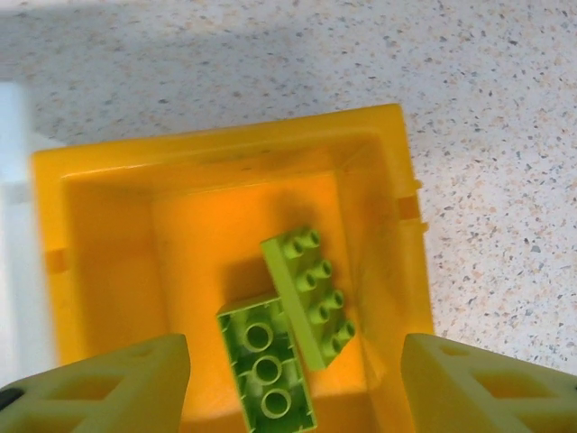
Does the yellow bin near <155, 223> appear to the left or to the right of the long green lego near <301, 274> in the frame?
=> left
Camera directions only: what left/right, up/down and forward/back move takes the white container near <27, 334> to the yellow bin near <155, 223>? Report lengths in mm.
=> right by 67 mm / up by 58 mm / forward by 0 mm
